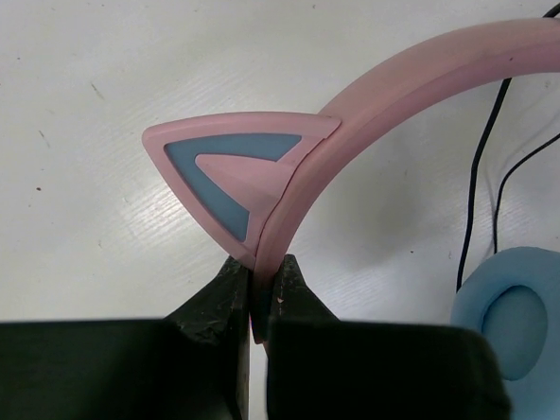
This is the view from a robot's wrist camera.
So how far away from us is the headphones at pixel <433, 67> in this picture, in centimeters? approx. 9 cm
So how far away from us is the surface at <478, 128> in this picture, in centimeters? approx. 29 cm
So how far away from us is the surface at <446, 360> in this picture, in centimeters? approx. 3 cm
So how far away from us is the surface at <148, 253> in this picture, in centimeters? approx. 33 cm
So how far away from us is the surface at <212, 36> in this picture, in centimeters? approx. 29 cm
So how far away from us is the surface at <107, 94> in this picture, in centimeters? approx. 31 cm
